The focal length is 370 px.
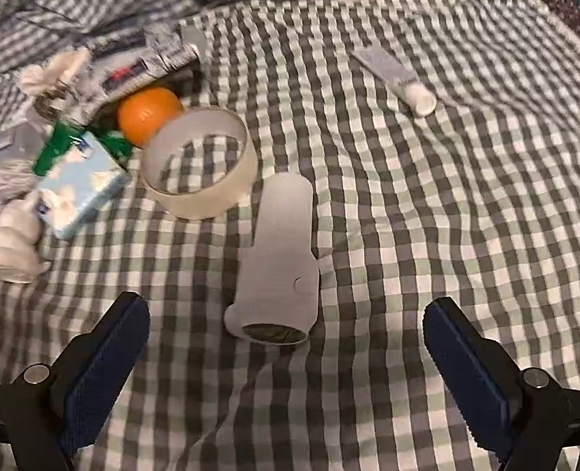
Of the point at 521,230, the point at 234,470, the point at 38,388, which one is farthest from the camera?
the point at 521,230

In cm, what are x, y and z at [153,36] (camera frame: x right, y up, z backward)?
(-11.9, 16.9, -27.4)

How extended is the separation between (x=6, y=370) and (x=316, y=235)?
9.49 inches

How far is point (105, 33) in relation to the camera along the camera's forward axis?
0.402 metres

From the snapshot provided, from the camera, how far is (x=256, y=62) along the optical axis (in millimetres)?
334

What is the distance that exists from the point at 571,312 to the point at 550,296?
2.0 centimetres

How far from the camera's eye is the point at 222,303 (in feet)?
0.724

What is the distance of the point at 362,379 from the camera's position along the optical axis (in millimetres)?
187

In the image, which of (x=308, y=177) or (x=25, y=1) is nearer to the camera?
(x=308, y=177)

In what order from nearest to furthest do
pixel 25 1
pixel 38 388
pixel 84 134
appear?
pixel 38 388, pixel 84 134, pixel 25 1

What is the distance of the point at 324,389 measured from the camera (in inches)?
7.44

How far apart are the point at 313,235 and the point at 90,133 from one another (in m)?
0.191

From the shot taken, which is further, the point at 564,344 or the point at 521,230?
the point at 521,230

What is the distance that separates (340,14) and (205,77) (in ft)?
0.551

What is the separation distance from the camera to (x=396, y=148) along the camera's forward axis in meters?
0.262

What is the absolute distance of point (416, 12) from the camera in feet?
1.169

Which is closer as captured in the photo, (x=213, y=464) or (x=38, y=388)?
(x=38, y=388)

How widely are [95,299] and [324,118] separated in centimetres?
21.8

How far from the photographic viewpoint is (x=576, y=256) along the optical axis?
7.86 inches

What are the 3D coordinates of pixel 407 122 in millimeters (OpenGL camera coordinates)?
(92, 86, -271)

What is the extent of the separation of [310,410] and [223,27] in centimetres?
38.5

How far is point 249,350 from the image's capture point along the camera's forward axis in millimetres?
207

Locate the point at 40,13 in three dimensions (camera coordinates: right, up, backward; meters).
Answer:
(-0.345, 0.292, -0.359)
